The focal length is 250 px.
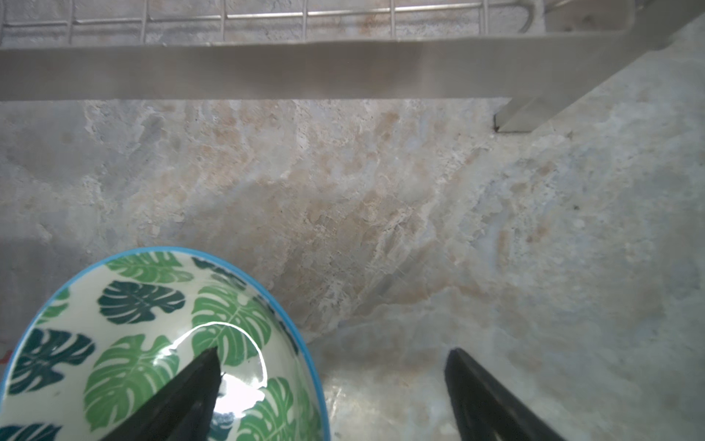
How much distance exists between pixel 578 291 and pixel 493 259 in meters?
0.044

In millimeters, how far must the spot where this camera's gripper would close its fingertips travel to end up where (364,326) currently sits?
44

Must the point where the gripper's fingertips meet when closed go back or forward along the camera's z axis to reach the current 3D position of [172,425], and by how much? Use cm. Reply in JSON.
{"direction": "back", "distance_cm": 3.4}

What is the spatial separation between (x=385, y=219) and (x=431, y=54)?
0.078m

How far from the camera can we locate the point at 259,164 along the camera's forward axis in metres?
0.148

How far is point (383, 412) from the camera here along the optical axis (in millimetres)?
130

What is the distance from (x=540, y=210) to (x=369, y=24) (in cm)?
14.2

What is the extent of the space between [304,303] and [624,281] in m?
0.167

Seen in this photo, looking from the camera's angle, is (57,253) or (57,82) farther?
(57,253)

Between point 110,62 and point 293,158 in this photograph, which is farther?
point 293,158

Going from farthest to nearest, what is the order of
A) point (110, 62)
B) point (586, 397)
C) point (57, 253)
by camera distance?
1. point (57, 253)
2. point (586, 397)
3. point (110, 62)

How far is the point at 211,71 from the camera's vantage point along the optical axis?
3.72 inches

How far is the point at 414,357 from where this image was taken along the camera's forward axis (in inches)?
5.17

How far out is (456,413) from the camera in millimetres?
88

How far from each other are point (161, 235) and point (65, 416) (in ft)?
0.277

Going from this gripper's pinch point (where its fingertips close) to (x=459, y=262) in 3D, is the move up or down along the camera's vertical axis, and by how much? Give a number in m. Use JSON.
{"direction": "up", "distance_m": 0.029}

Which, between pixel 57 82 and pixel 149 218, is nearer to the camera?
pixel 57 82

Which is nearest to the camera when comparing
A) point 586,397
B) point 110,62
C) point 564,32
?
point 564,32

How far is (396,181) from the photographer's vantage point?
14.1 cm

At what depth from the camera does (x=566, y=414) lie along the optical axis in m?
0.123

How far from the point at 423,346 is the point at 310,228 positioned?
0.085 m

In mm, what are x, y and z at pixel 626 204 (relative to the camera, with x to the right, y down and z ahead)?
(155, -8, 130)

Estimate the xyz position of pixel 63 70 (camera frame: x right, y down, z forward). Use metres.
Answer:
(-0.106, -0.056, 0.097)

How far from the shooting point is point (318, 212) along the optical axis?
0.143 meters

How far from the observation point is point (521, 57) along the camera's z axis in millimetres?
79

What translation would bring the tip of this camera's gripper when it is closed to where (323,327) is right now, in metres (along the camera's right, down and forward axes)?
(-0.005, 0.005, 0.042)

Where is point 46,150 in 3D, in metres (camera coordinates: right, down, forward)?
(-0.187, -0.043, 0.161)
